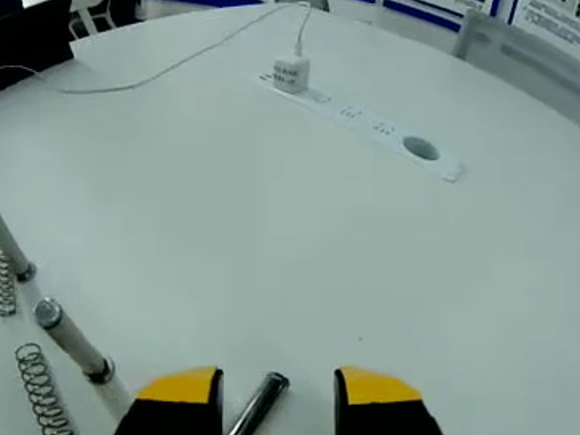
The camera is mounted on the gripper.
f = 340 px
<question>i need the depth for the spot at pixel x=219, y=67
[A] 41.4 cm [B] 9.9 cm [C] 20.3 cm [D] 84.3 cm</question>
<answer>A</answer>
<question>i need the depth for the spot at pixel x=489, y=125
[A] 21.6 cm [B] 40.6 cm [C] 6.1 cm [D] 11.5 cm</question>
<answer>B</answer>
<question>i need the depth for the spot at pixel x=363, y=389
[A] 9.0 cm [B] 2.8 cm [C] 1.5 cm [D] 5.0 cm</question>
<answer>A</answer>
